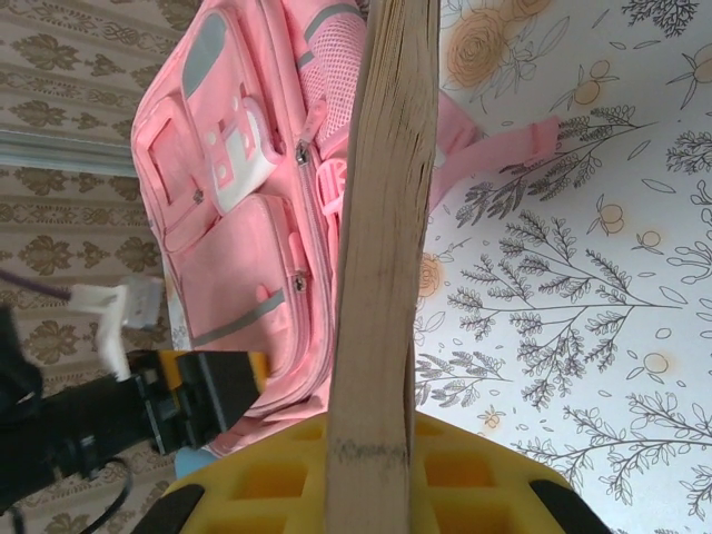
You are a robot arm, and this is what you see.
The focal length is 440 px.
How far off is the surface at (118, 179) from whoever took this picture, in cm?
80
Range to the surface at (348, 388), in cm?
6
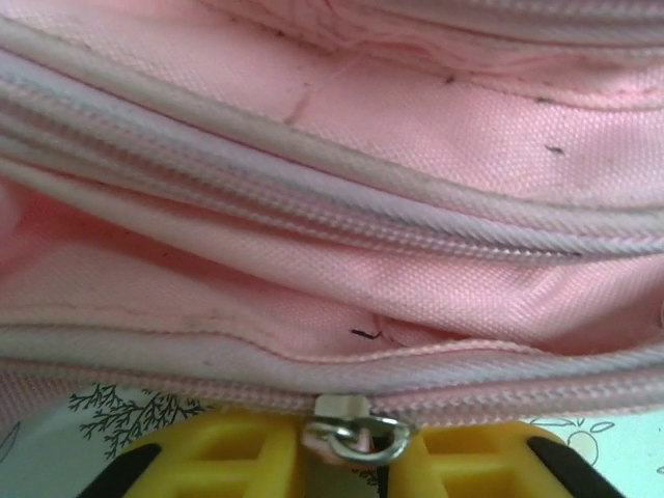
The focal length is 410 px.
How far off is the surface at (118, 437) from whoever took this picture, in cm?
9
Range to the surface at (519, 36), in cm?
7
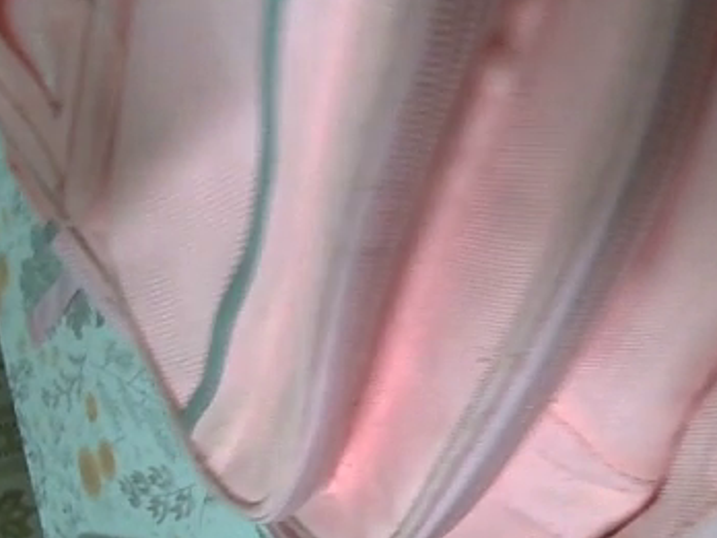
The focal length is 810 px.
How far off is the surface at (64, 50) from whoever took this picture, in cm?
34
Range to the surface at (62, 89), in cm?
34
